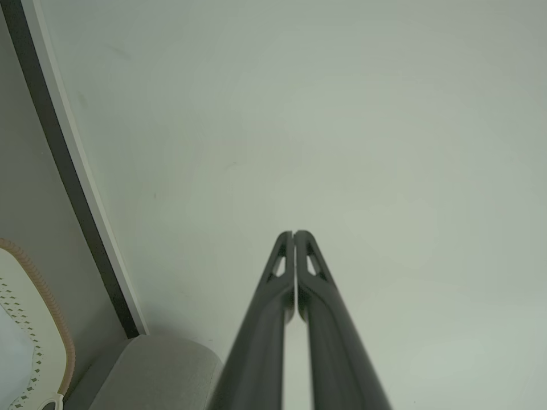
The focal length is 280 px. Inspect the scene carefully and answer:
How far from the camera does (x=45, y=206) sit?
0.570 m

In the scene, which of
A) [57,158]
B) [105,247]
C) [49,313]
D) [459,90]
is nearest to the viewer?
[49,313]

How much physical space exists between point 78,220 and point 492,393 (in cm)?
138.2

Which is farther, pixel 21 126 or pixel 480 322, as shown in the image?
pixel 480 322

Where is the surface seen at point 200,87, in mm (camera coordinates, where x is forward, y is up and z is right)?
(514, 211, -130)

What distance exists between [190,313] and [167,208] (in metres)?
0.336

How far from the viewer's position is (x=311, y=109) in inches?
20.34

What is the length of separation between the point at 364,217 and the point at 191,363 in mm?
522

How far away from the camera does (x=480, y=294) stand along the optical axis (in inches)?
26.84

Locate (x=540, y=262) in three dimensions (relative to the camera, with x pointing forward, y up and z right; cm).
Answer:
(62.5, -14.2, 65.8)

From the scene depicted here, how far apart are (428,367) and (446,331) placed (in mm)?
169

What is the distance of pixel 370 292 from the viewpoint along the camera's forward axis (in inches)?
27.83

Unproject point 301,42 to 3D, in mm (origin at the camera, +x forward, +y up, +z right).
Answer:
(470, 271, 46)

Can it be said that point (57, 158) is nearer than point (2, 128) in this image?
No

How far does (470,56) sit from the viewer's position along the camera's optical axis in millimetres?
458

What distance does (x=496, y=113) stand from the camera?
493 mm

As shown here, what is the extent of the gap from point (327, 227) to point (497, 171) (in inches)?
14.51

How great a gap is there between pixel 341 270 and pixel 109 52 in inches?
25.56

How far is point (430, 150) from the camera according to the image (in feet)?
1.751

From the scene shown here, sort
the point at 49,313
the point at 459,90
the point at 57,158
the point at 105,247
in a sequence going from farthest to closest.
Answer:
1. the point at 105,247
2. the point at 57,158
3. the point at 459,90
4. the point at 49,313

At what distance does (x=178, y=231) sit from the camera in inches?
26.04

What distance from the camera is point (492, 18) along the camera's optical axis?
431 mm

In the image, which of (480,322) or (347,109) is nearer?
(347,109)
